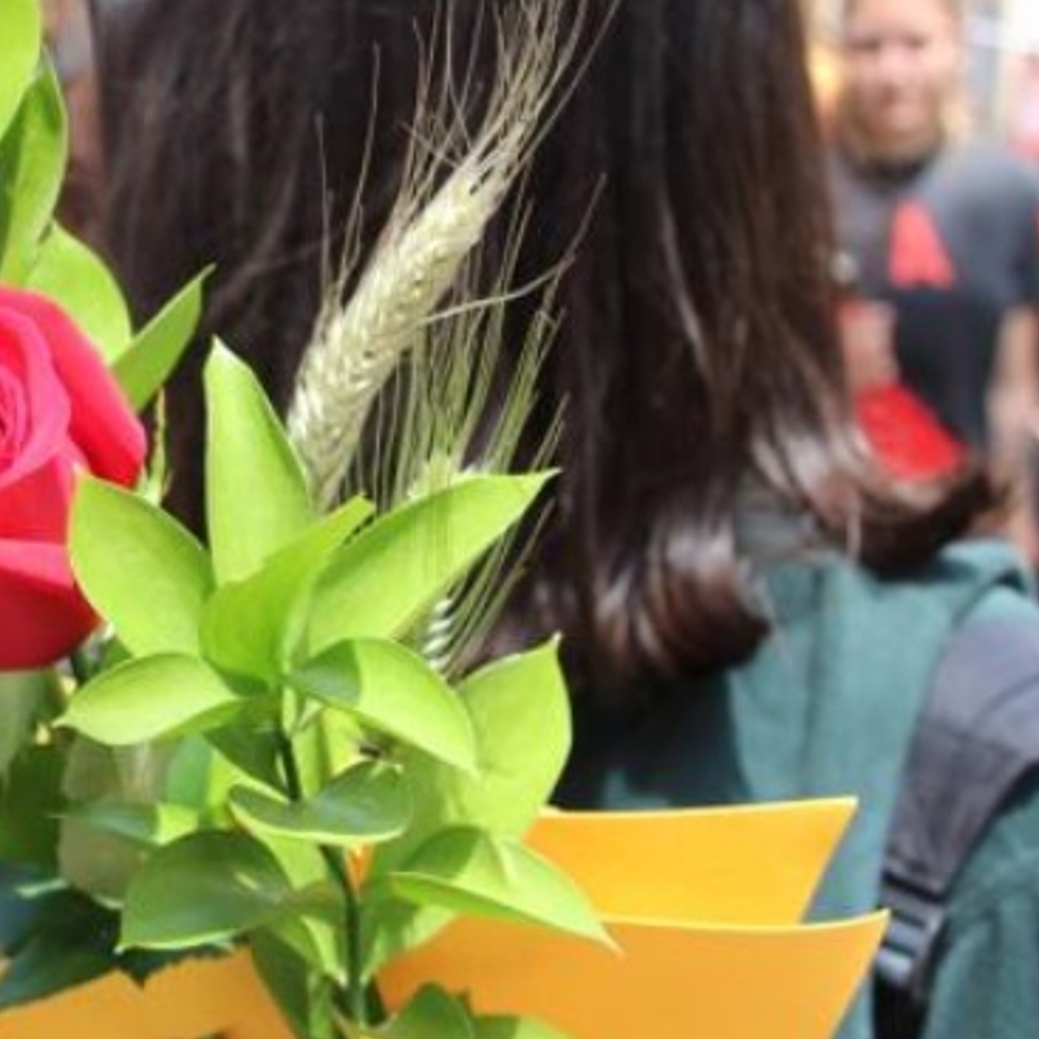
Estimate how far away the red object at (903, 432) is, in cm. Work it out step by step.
Edges: (863, 388), (941, 478)
Physical size: about 12.6 cm
Size in pixels = sqrt((941 - 863)^2 + (478 - 388)^2) = 119 px
Focal length: about 2490 px
Distance = focal length * physical size / size in pixels = 2490 * 12.6 / 119 = 263.6 cm
